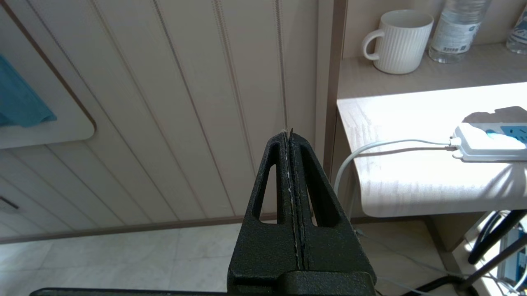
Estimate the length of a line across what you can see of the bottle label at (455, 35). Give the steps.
True size ≈ 5.3 cm
Opposite edges: (453, 53), (457, 23)
Size in pixels = sqrt((457 - 453)^2 + (53 - 23)^2) = 30 px
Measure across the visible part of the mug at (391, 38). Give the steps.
True size ≈ 10.0 cm
Opposite edges: (372, 32), (424, 49)
Size in pixels = sqrt((424 - 372)^2 + (49 - 32)^2) = 55 px
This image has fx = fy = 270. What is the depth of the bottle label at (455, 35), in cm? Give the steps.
Distance = focal length * true size / size in pixels = 270 * 5.3 / 30 = 47.7 cm
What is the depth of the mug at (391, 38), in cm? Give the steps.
Distance = focal length * true size / size in pixels = 270 * 10.0 / 55 = 49.1 cm
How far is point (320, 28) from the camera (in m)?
0.512
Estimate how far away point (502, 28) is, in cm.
55.0
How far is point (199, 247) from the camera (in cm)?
106.2
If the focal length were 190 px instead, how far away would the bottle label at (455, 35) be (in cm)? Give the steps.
Distance = focal length * true size / size in pixels = 190 * 5.3 / 30 = 33.6 cm
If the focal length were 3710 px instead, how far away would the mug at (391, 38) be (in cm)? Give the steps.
Distance = focal length * true size / size in pixels = 3710 * 10.0 / 55 = 674.5 cm
